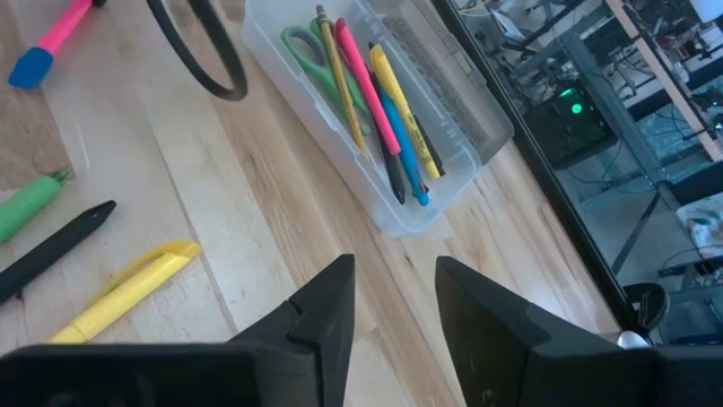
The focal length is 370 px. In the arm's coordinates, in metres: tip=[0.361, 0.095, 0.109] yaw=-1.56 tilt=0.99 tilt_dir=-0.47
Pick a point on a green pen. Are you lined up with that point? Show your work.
Green pen: pixel (34, 197)
Where the gripper would land if lowered straight down: (247, 326)
Offset right in the picture ≈ -0.108 m
Offset up in the picture ≈ 0.045 m
Picture right, in the arm's axes = (cos(yaw), sin(yaw)) = (cos(-1.56), sin(-1.56)) = (0.011, -1.000)
Picture up, in the arm's axes = (-sin(yaw), cos(yaw)) = (1.000, 0.011)
Move = offset right × picture right + offset up × picture up = -0.108 × (0.011, -1.000) + 0.045 × (1.000, 0.011) = (0.044, 0.108) m
Target = tip + move = (0.361, 0.095) + (0.044, 0.108) = (0.405, 0.203) m
Length of the move = √(0.044² + 0.108²) = 0.117 m
Lined up (within 0.02 m)? 0.117 ≥ 0.02, so no
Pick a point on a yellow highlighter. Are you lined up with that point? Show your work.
Yellow highlighter: pixel (159, 265)
Where the gripper would land if lowered straight down: (247, 326)
Offset right in the picture ≈ -0.051 m
Offset up in the picture ≈ 0.024 m
Picture right, in the arm's axes = (cos(yaw), sin(yaw)) = (cos(-1.56), sin(-1.56)) = (0.011, -1.000)
Picture up, in the arm's axes = (-sin(yaw), cos(yaw)) = (1.000, 0.011)
Move = offset right × picture right + offset up × picture up = -0.051 × (0.011, -1.000) + 0.024 × (1.000, 0.011) = (0.023, 0.051) m
Target = tip + move = (0.361, 0.095) + (0.023, 0.051) = (0.384, 0.146) m
Length of the move = √(0.023² + 0.051²) = 0.056 m
Lined up (within 0.02 m)? 0.056 ≥ 0.02, so no
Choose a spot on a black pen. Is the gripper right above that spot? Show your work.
Black pen: pixel (34, 263)
Where the gripper would land if lowered straight down: (247, 326)
Offset right in the picture ≈ -0.098 m
Offset up in the picture ≈ 0.016 m
Picture right, in the arm's axes = (cos(yaw), sin(yaw)) = (cos(-1.56), sin(-1.56)) = (0.011, -1.000)
Picture up, in the arm's axes = (-sin(yaw), cos(yaw)) = (1.000, 0.011)
Move = offset right × picture right + offset up × picture up = -0.098 × (0.011, -1.000) + 0.016 × (1.000, 0.011) = (0.015, 0.098) m
Target = tip + move = (0.361, 0.095) + (0.015, 0.098) = (0.376, 0.193) m
Length of the move = √(0.015² + 0.098²) = 0.099 m
Lined up (within 0.02 m)? 0.099 ≥ 0.02, so no
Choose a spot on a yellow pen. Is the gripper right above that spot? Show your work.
Yellow pen: pixel (380, 62)
Where the gripper would land if lowered straight down: (247, 326)
Offset right in the picture ≈ 0.081 m
Offset up in the picture ≈ 0.237 m
Picture right, in the arm's axes = (cos(yaw), sin(yaw)) = (cos(-1.56), sin(-1.56)) = (0.011, -1.000)
Picture up, in the arm's axes = (-sin(yaw), cos(yaw)) = (1.000, 0.011)
Move = offset right × picture right + offset up × picture up = 0.081 × (0.011, -1.000) + 0.237 × (1.000, 0.011) = (0.238, -0.078) m
Target = tip + move = (0.361, 0.095) + (0.238, -0.078) = (0.599, 0.017) m
Length of the move = √(0.238² + (-0.078)²) = 0.250 m
Lined up (within 0.02 m)? 0.250 ≥ 0.02, so no
